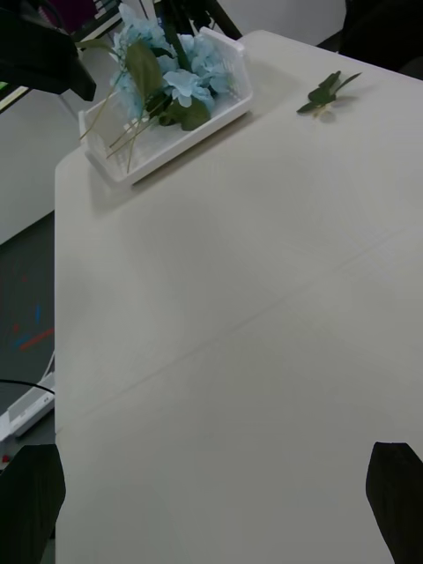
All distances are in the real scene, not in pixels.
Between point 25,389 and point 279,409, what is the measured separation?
166.8 cm

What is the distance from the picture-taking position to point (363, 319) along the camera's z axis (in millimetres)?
365

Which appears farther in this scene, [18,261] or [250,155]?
[18,261]

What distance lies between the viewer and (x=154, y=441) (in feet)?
1.270

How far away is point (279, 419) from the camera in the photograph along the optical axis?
0.343 metres

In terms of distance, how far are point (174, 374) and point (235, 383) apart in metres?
0.083

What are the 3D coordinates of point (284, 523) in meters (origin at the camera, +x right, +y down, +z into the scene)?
(0.066, 0.205, 0.292)

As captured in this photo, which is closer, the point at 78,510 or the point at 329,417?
the point at 329,417

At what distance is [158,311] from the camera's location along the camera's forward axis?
50.3 centimetres

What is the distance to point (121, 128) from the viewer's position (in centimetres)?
88.6

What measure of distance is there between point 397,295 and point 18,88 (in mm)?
1922

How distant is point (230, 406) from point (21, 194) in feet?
8.658

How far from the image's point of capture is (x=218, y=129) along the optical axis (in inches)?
29.16

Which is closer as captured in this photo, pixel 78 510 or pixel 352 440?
pixel 352 440

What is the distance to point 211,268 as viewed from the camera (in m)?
0.507

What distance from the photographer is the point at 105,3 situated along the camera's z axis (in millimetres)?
1793

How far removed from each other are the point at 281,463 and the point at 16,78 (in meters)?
0.488

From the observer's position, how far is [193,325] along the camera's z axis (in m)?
0.460

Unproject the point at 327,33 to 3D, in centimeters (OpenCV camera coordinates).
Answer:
(89.1, -185.6, 253.8)

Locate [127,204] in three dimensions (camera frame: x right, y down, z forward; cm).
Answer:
(-16.6, -16.6, 72.3)

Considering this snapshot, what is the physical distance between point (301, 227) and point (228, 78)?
47.7cm

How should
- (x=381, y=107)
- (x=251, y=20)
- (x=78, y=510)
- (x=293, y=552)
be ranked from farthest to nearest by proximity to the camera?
(x=251, y=20) → (x=381, y=107) → (x=78, y=510) → (x=293, y=552)

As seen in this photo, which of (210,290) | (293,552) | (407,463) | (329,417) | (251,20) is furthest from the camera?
(251,20)
